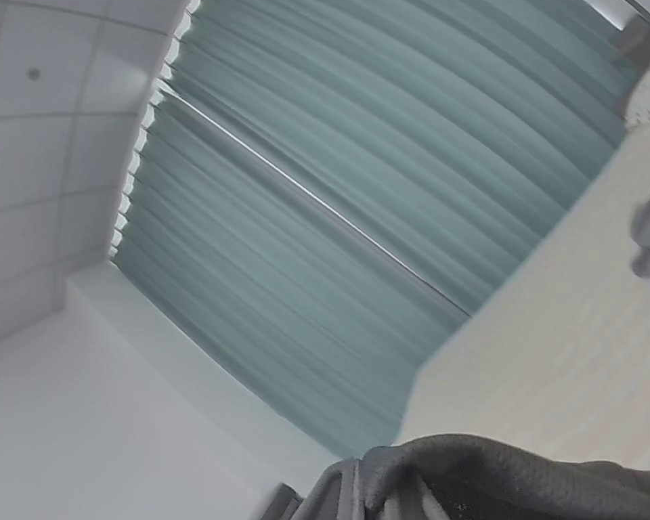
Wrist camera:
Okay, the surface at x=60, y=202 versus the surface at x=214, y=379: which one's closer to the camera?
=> the surface at x=60, y=202
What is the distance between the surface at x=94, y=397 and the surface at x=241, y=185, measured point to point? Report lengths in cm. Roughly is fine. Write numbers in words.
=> one hundred ninety-seven centimetres
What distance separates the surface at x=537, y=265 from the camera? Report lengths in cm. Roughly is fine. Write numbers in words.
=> one hundred twenty-one centimetres
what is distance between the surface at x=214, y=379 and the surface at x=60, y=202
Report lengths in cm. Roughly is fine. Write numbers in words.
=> one hundred seventy-six centimetres
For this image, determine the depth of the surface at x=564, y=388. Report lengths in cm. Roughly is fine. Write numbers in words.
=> sixty-one centimetres
